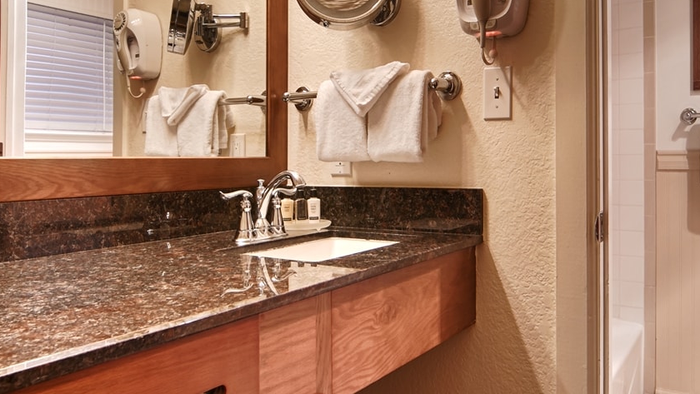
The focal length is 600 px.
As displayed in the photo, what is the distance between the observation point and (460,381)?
156cm

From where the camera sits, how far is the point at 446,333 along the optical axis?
4.58ft

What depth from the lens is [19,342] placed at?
60 cm

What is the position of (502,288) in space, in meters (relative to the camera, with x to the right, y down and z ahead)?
(0.35, 0.21, 1.49)

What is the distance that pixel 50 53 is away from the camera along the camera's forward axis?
1.18 meters

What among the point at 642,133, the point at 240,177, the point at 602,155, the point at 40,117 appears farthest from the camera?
the point at 642,133

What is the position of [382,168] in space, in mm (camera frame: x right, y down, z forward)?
(82, -80, 1648)

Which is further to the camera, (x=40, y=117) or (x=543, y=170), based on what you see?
(x=543, y=170)

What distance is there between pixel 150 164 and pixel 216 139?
0.83ft

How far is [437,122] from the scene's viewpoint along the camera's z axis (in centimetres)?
153

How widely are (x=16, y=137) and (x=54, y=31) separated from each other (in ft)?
0.81

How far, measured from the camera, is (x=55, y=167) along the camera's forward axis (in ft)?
3.82

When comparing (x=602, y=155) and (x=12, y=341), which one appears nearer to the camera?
(x=12, y=341)

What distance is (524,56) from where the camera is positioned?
1422mm

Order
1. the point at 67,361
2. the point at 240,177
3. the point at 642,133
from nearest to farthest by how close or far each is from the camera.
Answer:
the point at 67,361 → the point at 240,177 → the point at 642,133

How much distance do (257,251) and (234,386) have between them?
541 mm

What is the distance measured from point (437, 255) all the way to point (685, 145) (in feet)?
6.04

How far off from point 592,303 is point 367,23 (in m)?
0.86

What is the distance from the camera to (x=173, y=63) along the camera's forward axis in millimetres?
1484

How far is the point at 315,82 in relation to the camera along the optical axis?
1738 millimetres

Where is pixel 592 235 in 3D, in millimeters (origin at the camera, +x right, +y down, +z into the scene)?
(514, 77, 1369)

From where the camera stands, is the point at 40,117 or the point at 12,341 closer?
the point at 12,341

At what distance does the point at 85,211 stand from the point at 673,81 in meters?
2.46
